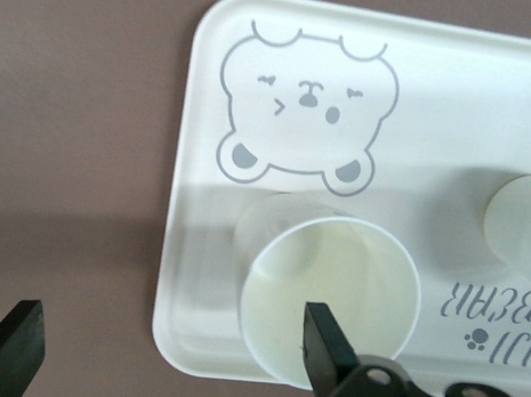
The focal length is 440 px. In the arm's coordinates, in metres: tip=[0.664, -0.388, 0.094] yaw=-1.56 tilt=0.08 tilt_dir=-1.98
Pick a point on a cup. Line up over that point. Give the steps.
Cup: pixel (523, 217)
Where the gripper would land: (171, 249)
Gap right in the image ~ 0.191 m
Gap up in the image ~ 0.017 m
Image right, in the arm's axes = (cos(yaw), sin(yaw)) = (cos(-1.56), sin(-1.56)) = (0.011, -1.000)
Image up, in the arm's axes = (-sin(yaw), cos(yaw)) = (1.000, 0.011)
Move = gap right * image right + gap up * image up = 0.191 * (0.011, -1.000) + 0.017 * (1.000, 0.011) = (0.019, -0.191) m
Target = tip + move = (0.664, -0.388) + (0.019, -0.191) = (0.683, -0.579) m
Length of the move = sqrt(0.019**2 + (-0.191)**2) = 0.192 m
Lined up before the move (within 0.02 m)? 0.192 >= 0.02, so no
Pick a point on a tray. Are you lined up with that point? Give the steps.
Tray: pixel (432, 113)
Where the gripper would land: (171, 249)
Gap right in the image ~ 0.155 m
Gap up in the image ~ 0.073 m
Image right, in the arm's axes = (cos(yaw), sin(yaw)) = (cos(-1.56), sin(-1.56)) = (0.011, -1.000)
Image up, in the arm's axes = (-sin(yaw), cos(yaw)) = (1.000, 0.011)
Move = gap right * image right + gap up * image up = 0.155 * (0.011, -1.000) + 0.073 * (1.000, 0.011) = (0.075, -0.154) m
Target = tip + move = (0.664, -0.388) + (0.075, -0.154) = (0.739, -0.542) m
Length of the move = sqrt(0.075**2 + (-0.154)**2) = 0.171 m
Lined up (within 0.02 m)? 0.171 >= 0.02, so no
